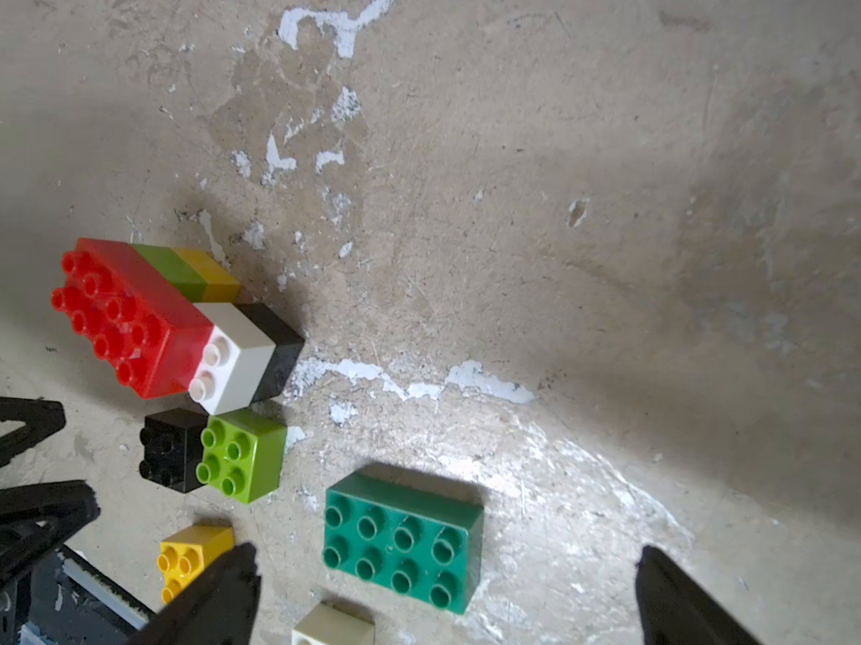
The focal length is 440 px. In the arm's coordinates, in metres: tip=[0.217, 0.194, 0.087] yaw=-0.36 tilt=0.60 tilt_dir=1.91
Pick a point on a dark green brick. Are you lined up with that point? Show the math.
Dark green brick: pixel (403, 547)
Spot straight below the gripper: (522, 462)
Error right in the image ≈ -0.040 m
Error up in the image ≈ -0.029 m
Image right, in the arm's axes = (cos(yaw), sin(yaw)) = (cos(-0.36), sin(-0.36)) = (0.936, -0.352)
Image up, in the arm's axes = (-sin(yaw), cos(yaw)) = (0.352, 0.936)
Move = error right * image right + error up * image up = -0.040 * (0.936, -0.352) + (-0.029) * (0.352, 0.936) = (-0.048, -0.013) m
Goal = tip + move = (0.217, 0.194) + (-0.048, -0.013) = (0.169, 0.181) m
Distance to move = sqrt((-0.048)^2 + (-0.013)^2) = 0.050 m
Lined up (within 0.02 m)? 0.050 >= 0.02, so no
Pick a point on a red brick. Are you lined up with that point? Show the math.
Red brick: pixel (127, 317)
Spot straight below the gripper: (522, 462)
Error right in the image ≈ -0.139 m
Error up in the image ≈ 0.051 m
Image right, in the arm's axes = (cos(yaw), sin(yaw)) = (cos(-0.36), sin(-0.36)) = (0.936, -0.352)
Image up, in the arm's axes = (-sin(yaw), cos(yaw)) = (0.352, 0.936)
Move = error right * image right + error up * image up = -0.139 * (0.936, -0.352) + 0.051 * (0.352, 0.936) = (-0.112, 0.097) m
Goal = tip + move = (0.217, 0.194) + (-0.112, 0.097) = (0.105, 0.291) m
Distance to move = sqrt((-0.112)^2 + 0.097^2) = 0.148 m
Lined up (within 0.02 m)? 0.148 >= 0.02, so no
